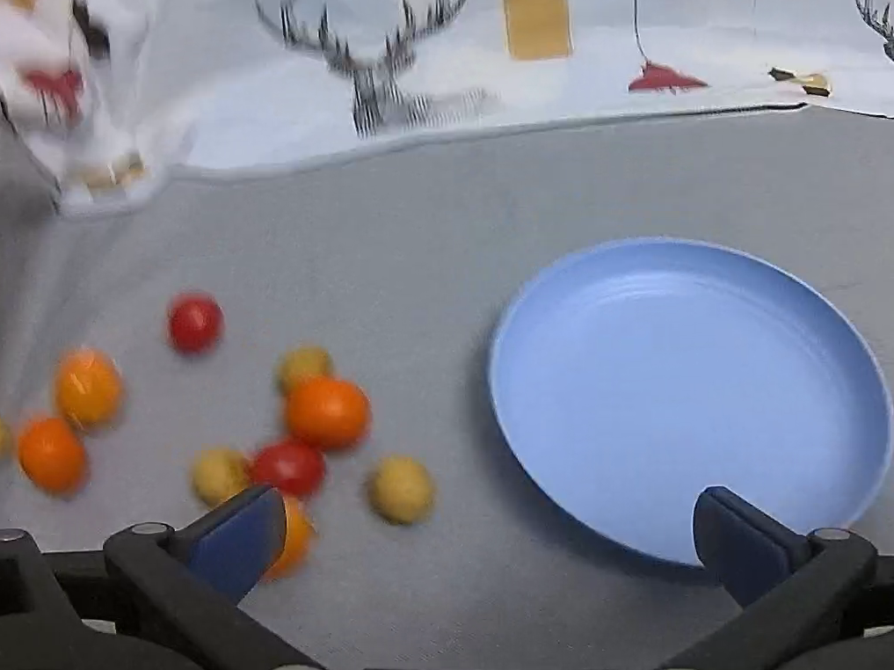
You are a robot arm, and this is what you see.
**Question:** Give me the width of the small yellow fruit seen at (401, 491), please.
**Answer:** 30 mm.

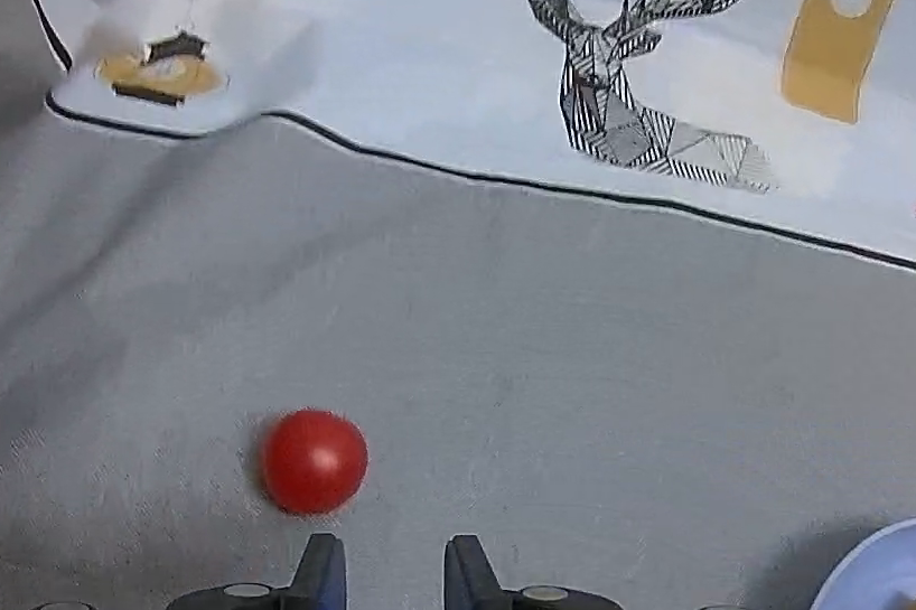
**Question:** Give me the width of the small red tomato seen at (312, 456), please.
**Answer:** 32 mm.

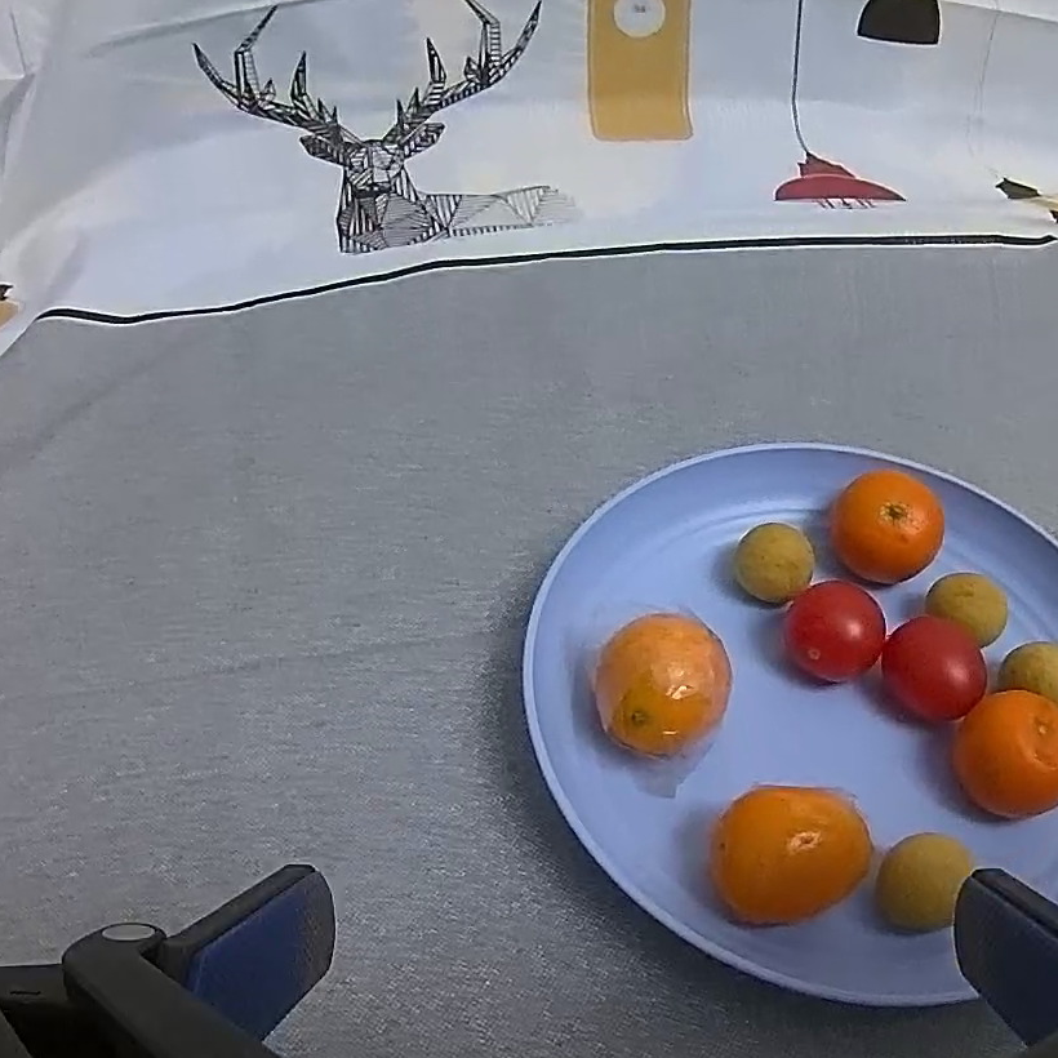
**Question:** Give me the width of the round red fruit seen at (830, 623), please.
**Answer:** 31 mm.

